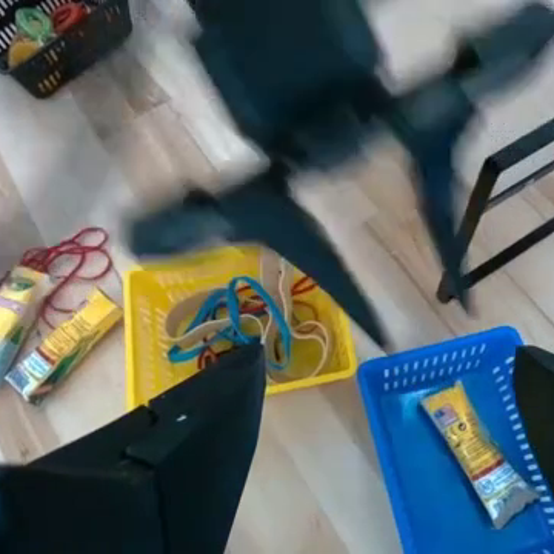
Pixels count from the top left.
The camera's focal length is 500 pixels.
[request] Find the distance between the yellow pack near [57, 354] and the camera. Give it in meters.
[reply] I'd say 0.378 meters.
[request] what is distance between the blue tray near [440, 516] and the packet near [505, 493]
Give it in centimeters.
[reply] About 4.7 centimeters, straight-line.
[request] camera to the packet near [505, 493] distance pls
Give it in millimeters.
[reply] Roughly 326 millimeters from the viewpoint.
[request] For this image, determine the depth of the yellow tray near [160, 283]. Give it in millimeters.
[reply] 384 millimeters from the camera.
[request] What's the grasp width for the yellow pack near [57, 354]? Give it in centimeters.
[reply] About 3.0 centimeters across.
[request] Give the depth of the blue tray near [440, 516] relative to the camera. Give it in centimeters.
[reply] Depth: 34.0 centimeters.
